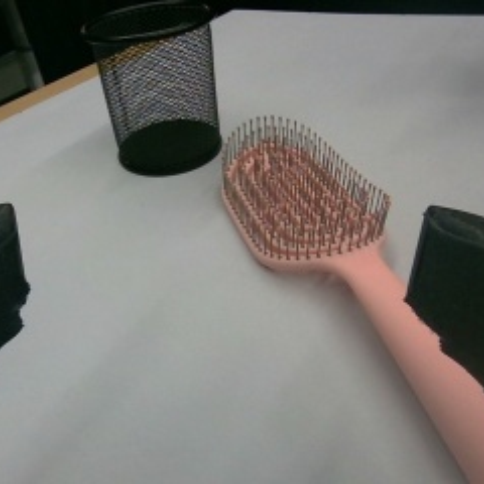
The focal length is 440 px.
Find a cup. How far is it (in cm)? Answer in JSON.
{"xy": [148, 39], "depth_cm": 26.3}
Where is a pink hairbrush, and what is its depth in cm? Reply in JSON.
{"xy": [307, 208], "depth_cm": 25.3}
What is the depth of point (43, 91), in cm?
56.5
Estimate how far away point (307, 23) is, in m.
0.592
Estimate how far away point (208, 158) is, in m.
0.332
